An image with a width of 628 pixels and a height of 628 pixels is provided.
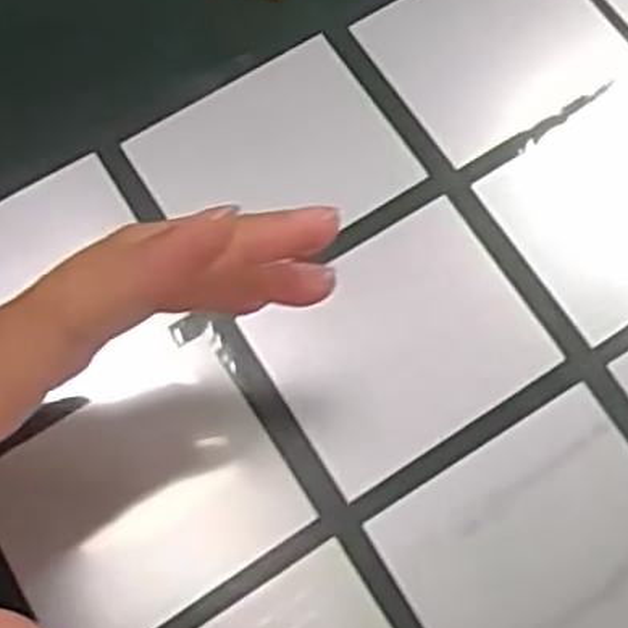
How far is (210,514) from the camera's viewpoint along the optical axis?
35.8 centimetres

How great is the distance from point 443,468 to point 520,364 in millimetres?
50

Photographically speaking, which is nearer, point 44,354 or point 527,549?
point 44,354

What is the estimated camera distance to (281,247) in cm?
24.3

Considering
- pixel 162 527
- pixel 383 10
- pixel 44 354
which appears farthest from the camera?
pixel 383 10

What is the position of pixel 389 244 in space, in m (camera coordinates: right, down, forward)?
(0.030, -0.028, 0.387)

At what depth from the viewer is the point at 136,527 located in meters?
0.355

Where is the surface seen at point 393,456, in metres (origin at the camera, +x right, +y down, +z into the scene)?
(0.029, 0.051, 0.366)

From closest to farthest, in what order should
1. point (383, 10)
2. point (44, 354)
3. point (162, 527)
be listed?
point (44, 354) < point (162, 527) < point (383, 10)

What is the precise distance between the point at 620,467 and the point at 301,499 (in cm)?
11.9

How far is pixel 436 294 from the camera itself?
0.384 meters

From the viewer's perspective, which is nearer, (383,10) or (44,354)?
(44,354)

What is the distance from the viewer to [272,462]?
36.5cm

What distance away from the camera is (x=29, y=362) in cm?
22.1

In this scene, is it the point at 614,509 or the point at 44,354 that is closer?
the point at 44,354

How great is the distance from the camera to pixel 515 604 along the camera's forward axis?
0.356 m

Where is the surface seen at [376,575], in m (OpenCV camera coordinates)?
(0.022, 0.091, 0.356)

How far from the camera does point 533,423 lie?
0.372 metres

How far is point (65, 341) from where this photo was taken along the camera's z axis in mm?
219

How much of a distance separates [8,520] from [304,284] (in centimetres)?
16.1

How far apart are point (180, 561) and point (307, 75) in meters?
0.201

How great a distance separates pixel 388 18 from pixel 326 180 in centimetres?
8.4

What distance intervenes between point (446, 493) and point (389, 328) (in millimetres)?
64
